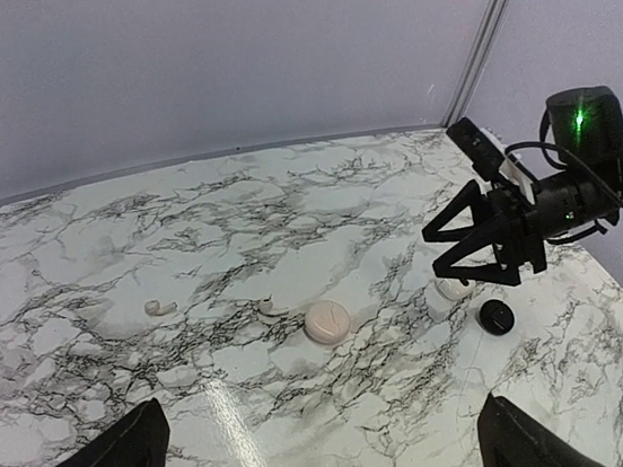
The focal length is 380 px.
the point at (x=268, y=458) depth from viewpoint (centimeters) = 29.6
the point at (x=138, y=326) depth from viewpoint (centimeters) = 36.4
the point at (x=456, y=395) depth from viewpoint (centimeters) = 36.9
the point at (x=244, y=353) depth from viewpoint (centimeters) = 36.8
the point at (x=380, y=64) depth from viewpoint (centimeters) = 67.2
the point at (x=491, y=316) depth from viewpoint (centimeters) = 43.5
